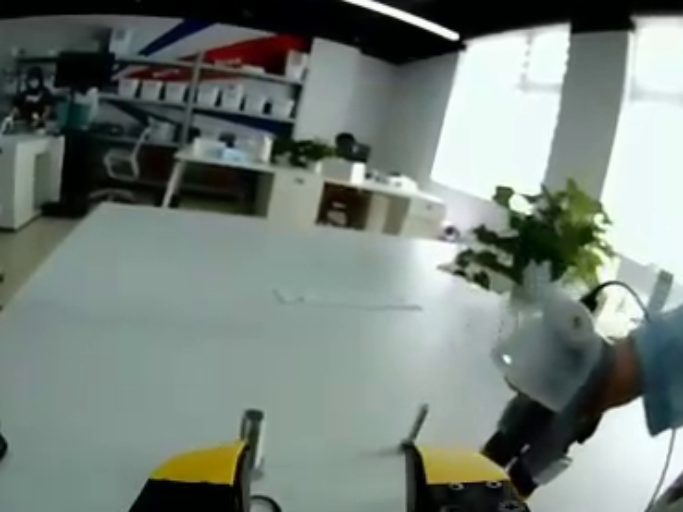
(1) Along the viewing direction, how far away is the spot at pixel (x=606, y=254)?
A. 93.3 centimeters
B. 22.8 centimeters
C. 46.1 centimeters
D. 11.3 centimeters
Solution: A.
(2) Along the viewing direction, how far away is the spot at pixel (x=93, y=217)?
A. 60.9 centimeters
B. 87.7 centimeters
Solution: B.
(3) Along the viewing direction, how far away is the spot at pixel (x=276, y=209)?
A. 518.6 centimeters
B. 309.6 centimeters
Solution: B.
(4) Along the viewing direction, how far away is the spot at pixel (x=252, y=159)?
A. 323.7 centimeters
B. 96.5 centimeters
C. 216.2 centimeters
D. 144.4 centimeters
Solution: A.
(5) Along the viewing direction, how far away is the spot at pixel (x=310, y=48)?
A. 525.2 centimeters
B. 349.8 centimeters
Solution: A.
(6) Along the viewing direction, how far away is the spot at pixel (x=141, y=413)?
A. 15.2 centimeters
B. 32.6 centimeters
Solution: B.
